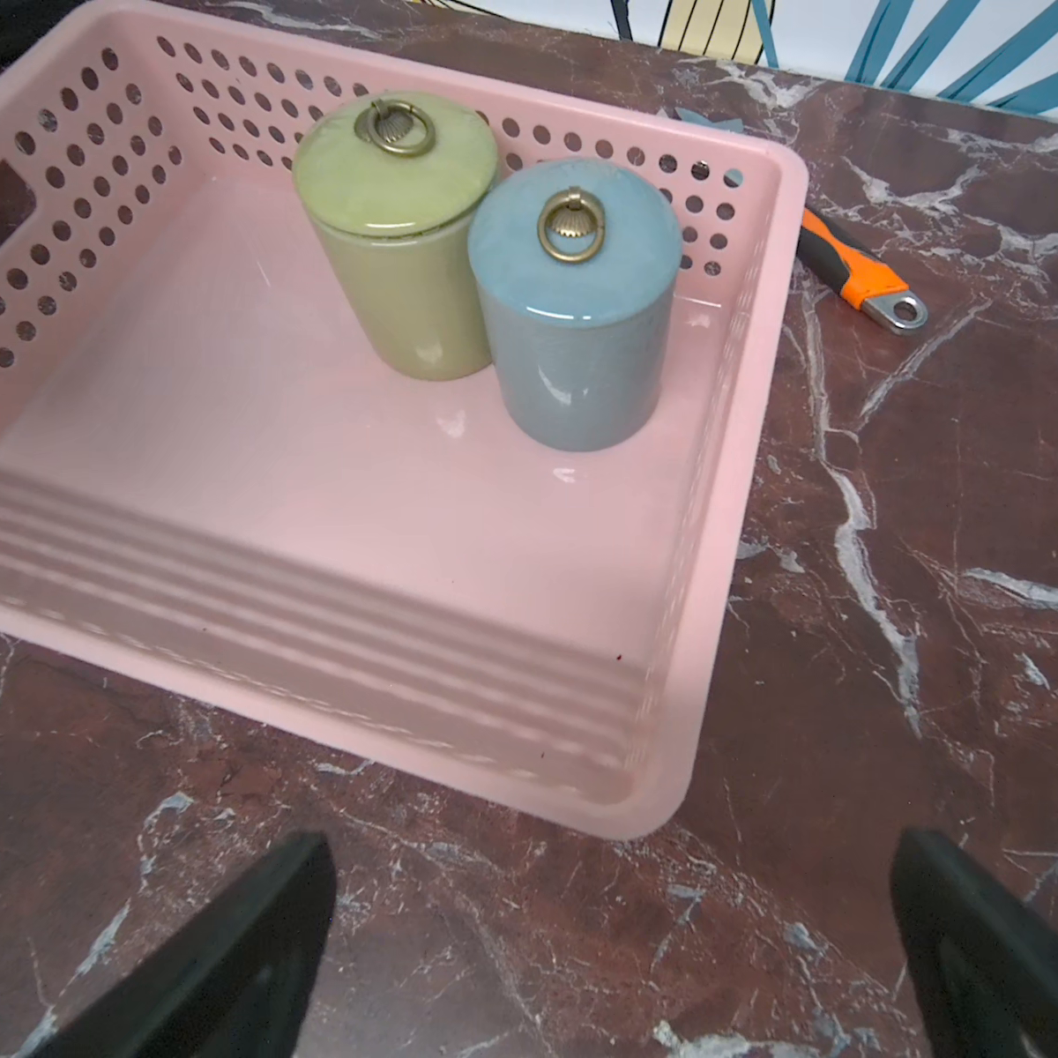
(1) What's the grasp width for the blue canister seen at (575, 251)?
Solution: 7.2 centimetres
(2) How far is the pink basket from where the picture was taken?
Solution: 27.7 centimetres
(3) Measure the straight-line distance from the blue canister seen at (575, 251) to the pink basket seen at (105, 443).
Solution: 24.0 centimetres
